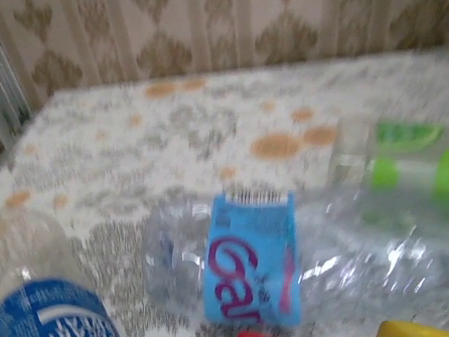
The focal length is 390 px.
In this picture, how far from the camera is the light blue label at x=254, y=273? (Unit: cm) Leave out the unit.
19.5

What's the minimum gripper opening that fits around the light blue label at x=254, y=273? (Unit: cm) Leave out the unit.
4.6

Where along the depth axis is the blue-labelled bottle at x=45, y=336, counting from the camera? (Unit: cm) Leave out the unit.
16.8

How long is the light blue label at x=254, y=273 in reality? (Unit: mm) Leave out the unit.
70

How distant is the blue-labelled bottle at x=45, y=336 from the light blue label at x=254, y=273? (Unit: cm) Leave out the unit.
10.2

